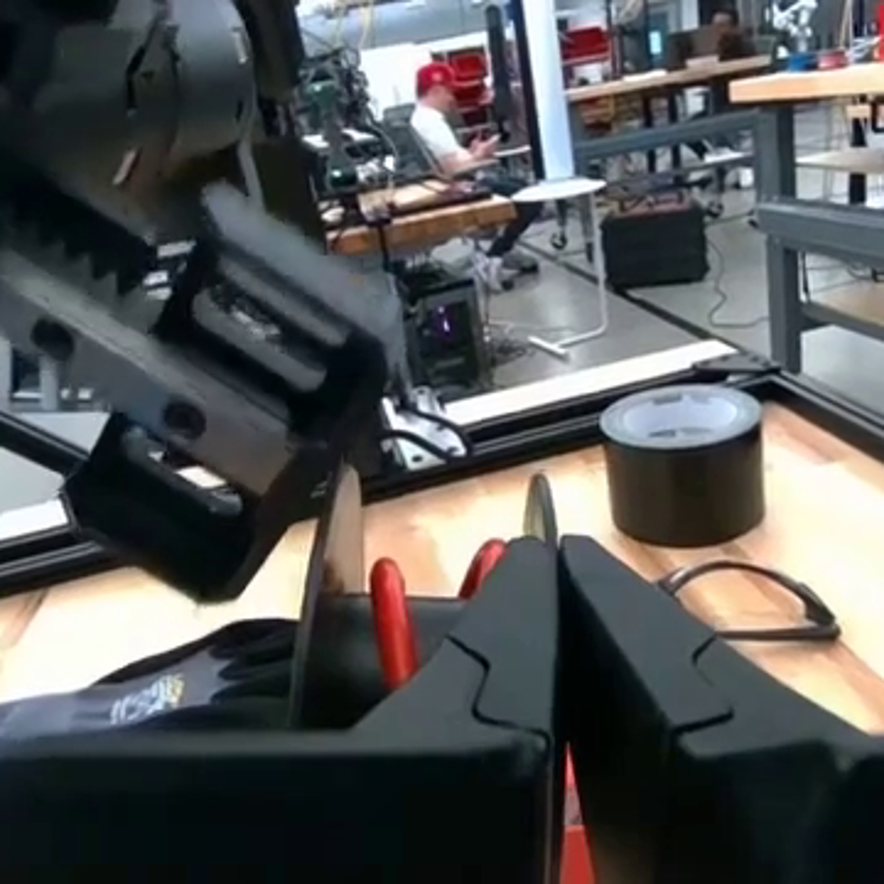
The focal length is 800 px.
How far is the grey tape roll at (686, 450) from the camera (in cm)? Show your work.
True span ≈ 9.8 cm
Edge pixels: (608, 471), (762, 461)
Apparent span = sqrt((762 - 608)^2 + (471 - 461)^2) = 154 px
Distance from the camera = focal length * true span / apparent span = 800 * 9.8 / 154 = 50.9 cm
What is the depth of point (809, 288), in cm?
207.5
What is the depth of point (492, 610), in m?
0.08
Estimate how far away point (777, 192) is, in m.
1.99
